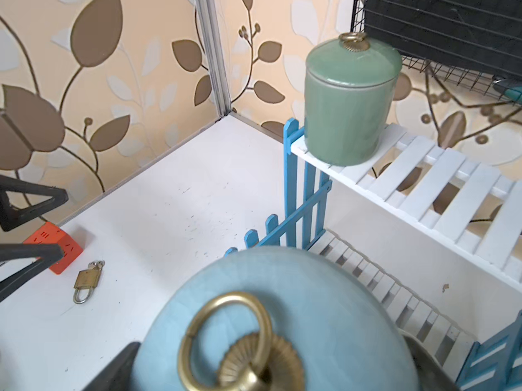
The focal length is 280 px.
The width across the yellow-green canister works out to 0.074 meters.
